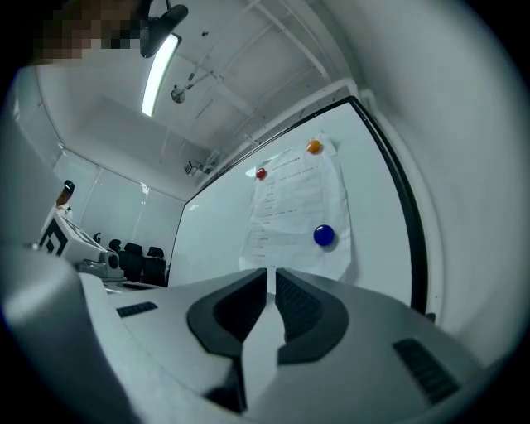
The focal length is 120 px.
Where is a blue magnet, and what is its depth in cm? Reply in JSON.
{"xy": [324, 237], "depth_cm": 15.6}
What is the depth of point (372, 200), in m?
0.136
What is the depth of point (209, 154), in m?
3.131
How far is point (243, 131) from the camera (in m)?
2.220
